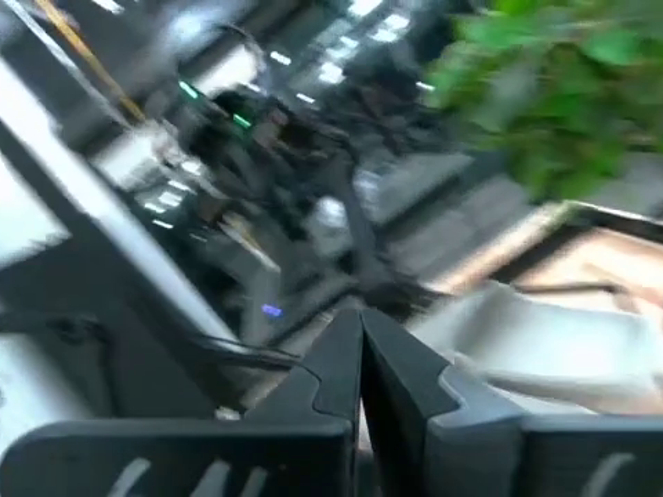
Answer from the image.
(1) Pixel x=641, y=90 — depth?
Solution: It's about 30cm away.
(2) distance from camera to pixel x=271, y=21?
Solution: Depth: 324cm.
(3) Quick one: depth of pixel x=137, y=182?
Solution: Somewhere near 350cm.
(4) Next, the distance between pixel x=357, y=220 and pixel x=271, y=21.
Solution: Straight line: 295cm.
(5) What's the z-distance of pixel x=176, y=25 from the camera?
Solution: I'd say 319cm.
